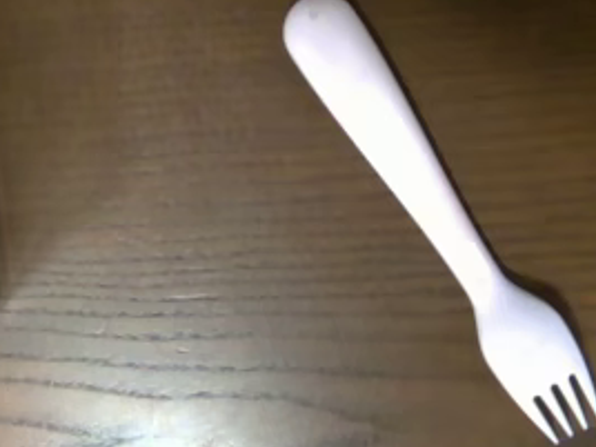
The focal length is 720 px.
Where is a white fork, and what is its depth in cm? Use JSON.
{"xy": [523, 334], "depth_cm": 21.9}
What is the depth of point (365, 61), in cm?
20.9
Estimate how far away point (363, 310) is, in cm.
22.9
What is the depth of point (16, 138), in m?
0.23
